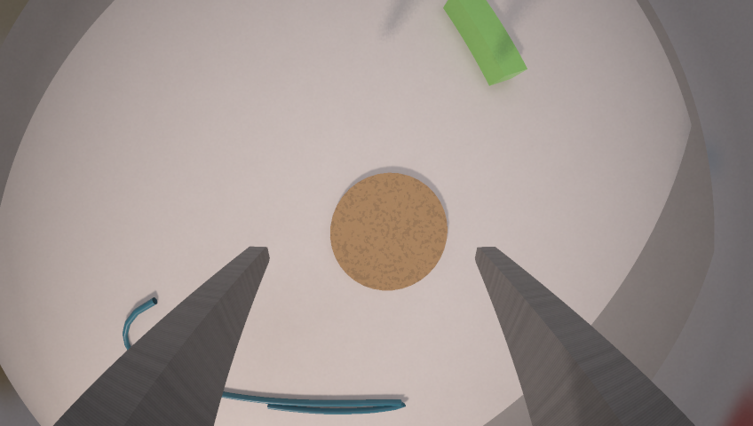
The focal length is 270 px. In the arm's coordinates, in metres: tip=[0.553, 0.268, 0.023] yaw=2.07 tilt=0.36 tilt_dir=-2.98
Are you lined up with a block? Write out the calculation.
Block: pixel (486, 39)
Where the gripper would land: (355, 221)
Offset right in the image ≈ 0.105 m
Offset up in the image ≈ 0.150 m
Image right, in the arm's axes = (cos(yaw), sin(yaw)) = (cos(2.07), sin(2.07)) = (-0.479, 0.878)
Image up, in the arm's axes = (-sin(yaw), cos(yaw)) = (-0.878, -0.479)
Move = offset right * image right + offset up * image up = 0.105 * (-0.479, 0.878) + 0.150 * (-0.878, -0.479) = (-0.182, 0.020) m
Target = tip + move = (0.553, 0.268) + (-0.182, 0.020) = (0.371, 0.288) m
Distance to move = sqrt((-0.182)^2 + 0.020^2) = 0.183 m
Lined up (within 0.02 m)? 0.183 >= 0.02, so no
